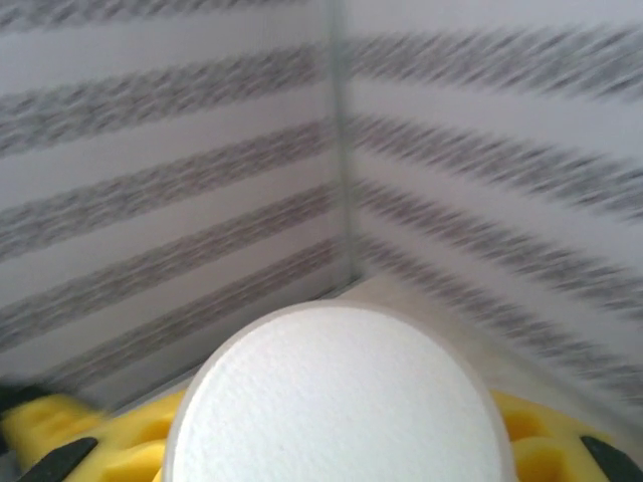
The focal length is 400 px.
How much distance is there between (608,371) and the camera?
557 millimetres

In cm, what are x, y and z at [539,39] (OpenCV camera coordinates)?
(26.0, -24.6, 46.8)

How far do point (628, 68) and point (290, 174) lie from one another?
53.4 cm

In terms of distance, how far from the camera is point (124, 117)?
0.568 metres

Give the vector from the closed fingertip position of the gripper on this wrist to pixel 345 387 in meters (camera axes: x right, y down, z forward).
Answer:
(0.003, -0.012, -0.029)

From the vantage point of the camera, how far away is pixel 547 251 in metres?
0.564

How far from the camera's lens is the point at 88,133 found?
0.548 m

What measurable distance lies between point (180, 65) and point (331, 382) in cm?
63.5

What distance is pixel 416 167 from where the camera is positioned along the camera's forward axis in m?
0.701

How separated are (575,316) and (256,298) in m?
0.578

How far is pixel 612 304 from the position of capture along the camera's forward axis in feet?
1.697

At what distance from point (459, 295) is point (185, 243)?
20.03 inches

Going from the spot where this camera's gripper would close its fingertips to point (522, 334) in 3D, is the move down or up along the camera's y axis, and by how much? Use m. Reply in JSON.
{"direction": "down", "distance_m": 0.114}

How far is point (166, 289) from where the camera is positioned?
0.708 meters

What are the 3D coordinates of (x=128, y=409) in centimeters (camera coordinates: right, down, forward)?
(-35.4, 30.0, 71.7)

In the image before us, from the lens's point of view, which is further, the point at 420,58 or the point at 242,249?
the point at 242,249

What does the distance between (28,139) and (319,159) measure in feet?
1.591

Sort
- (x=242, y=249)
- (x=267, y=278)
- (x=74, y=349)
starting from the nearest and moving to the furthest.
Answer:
(x=74, y=349) < (x=242, y=249) < (x=267, y=278)

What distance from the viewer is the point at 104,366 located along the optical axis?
68.7cm

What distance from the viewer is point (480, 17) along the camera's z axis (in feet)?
1.679

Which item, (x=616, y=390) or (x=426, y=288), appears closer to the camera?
(x=616, y=390)

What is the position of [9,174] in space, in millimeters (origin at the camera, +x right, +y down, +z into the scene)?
(-408, -93, 510)

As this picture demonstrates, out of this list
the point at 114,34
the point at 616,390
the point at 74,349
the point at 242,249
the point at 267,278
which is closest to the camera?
the point at 114,34

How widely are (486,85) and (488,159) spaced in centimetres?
10.3

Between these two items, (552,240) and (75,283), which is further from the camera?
(75,283)

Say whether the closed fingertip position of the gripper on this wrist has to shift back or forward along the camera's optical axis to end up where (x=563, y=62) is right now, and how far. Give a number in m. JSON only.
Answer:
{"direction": "forward", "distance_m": 0.364}

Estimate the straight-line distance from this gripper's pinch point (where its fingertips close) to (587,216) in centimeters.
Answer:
53.5
